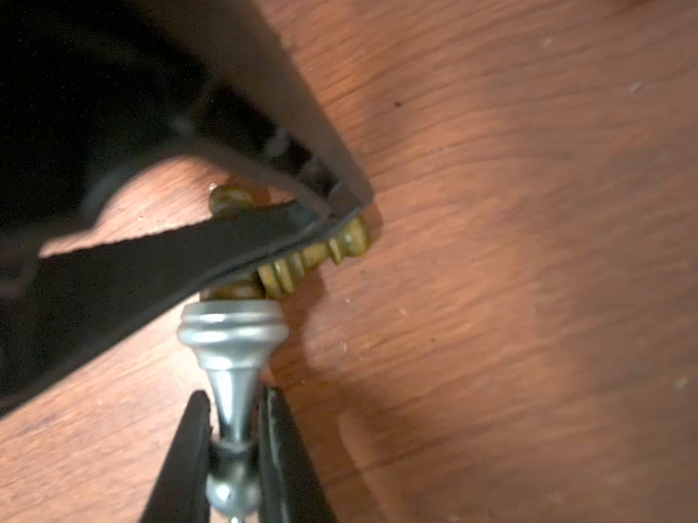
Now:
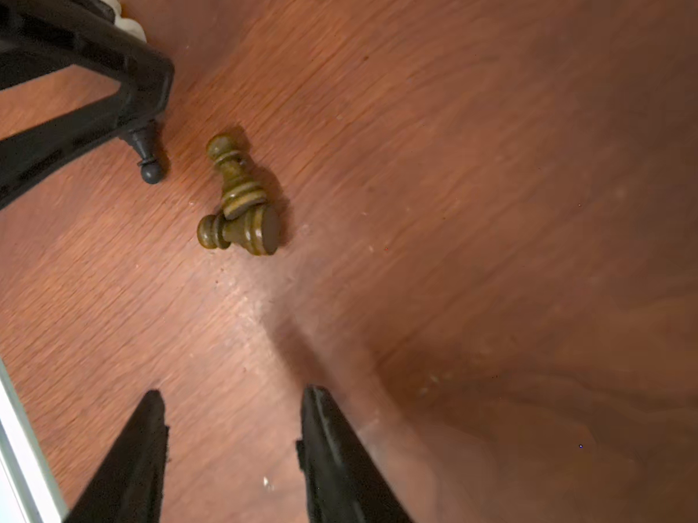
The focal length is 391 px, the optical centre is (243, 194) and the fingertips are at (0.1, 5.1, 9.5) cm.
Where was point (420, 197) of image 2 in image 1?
[422, 302]
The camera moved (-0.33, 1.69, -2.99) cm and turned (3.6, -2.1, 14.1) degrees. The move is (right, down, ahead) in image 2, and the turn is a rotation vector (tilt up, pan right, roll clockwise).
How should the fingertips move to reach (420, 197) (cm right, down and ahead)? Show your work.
Same point in image 1: (422, 302)
Lens distortion: small
Corrected for the turn = (422, 302) rotated by (-3.6, 2.1, -14.1) degrees = (467, 280)
Disparity in y = 280 - 197 = 83 px
Pixels from centre = 280 - 194 = 86 px
Depth = (focal length * move down - pixels from centre * move ahead) / disparity = (391 * 1.69 - 86 * (-2.99)) / 83 = (660.79 - (-257.14)) / 83 = 917.93 / 83 = 11.1 cm
Right of the camera = (x - centre x) * depth / focal length = (420 - 243) * 11.1 / 391 = 5.0 cm
Down from the camera = (y - centre y) * depth / focal length = (197 - 194) * 11.1 / 391 = 0.1 cm
From the fingertips = (right, down, depth) - fingertips = (5.0, 0.1, 11.1) - (0.1, 5.1, 9.5) = (4.9, -5.0, 1.6) cm
Between the fingers? no
